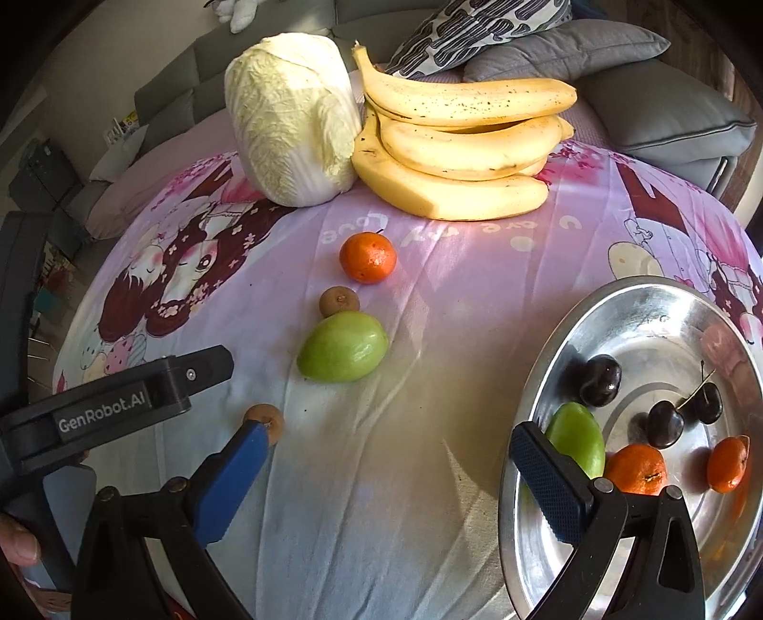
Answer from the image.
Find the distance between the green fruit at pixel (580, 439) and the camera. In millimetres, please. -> 107 mm
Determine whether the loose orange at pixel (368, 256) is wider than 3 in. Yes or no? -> No
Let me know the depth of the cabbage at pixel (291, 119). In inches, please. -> 6.2 in
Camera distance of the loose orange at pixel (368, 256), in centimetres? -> 18.1 cm
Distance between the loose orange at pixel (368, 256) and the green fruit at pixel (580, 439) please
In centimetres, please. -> 15.8 cm
